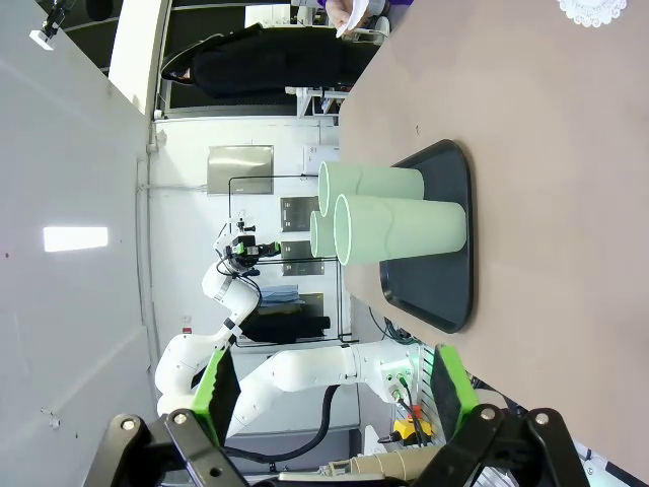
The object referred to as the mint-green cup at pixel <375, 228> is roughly 6.7 inches long.
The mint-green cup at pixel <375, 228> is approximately 2.7 inches in width.
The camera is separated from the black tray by 22.1 inches.
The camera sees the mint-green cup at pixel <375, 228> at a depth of 16.3 inches.
